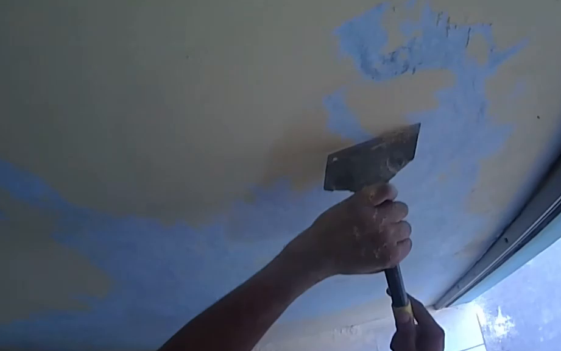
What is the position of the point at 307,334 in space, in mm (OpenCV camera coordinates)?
(147, 948, 2103)

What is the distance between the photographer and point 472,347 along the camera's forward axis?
175.9 centimetres

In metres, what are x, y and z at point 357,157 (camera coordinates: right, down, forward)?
(0.077, -0.018, 0.370)

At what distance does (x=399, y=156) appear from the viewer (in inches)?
14.12

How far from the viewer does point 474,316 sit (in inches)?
73.26

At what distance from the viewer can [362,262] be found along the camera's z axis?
14.43 inches

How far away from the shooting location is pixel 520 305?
75.24 inches

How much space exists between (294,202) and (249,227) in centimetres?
8.8

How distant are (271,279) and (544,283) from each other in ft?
7.82

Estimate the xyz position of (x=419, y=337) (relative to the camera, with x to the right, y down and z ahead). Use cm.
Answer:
(16.3, 19.6, 39.8)

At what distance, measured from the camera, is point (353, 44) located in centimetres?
25.4

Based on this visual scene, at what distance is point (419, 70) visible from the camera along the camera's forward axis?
0.28 metres

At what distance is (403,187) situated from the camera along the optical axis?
48.7 centimetres

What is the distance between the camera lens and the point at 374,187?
14.04 inches
